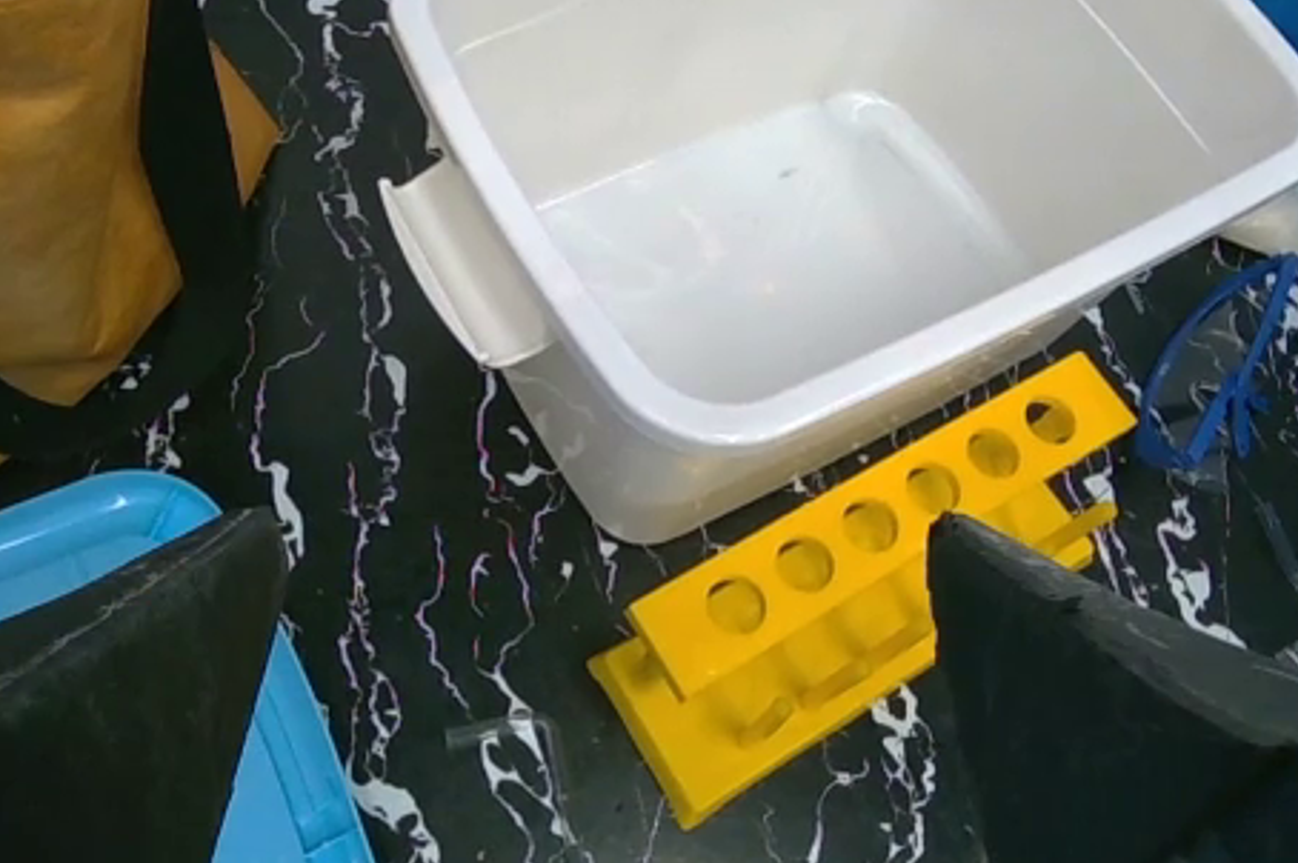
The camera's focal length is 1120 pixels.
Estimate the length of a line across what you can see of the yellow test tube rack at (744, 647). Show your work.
Real size ≈ 24.6 cm
Edges: (632, 736), (1124, 407)
Size in pixels = √((1124 − 632)² + (736 − 407)²) = 592 px
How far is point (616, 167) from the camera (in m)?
0.582
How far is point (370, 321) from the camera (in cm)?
53.7
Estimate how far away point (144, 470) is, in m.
0.489
